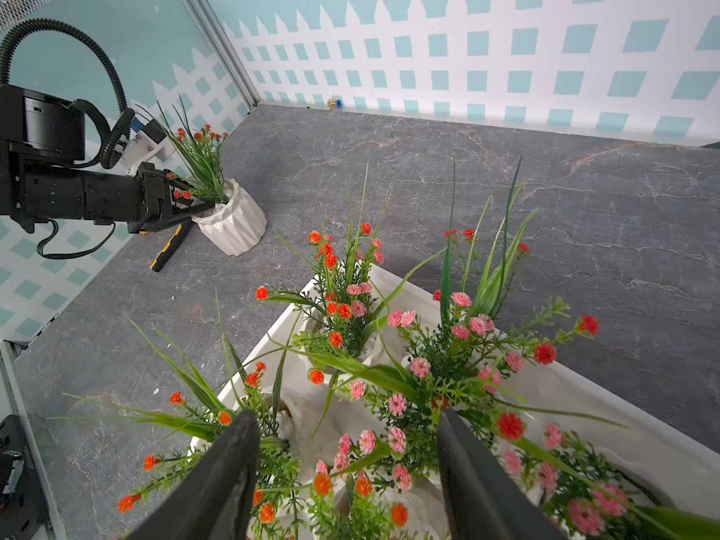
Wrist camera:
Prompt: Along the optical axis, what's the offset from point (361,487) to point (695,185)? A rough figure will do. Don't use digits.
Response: seven inches

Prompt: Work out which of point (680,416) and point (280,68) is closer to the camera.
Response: point (680,416)

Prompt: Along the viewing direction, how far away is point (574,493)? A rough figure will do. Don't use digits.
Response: five inches

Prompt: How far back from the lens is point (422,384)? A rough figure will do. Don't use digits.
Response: six inches

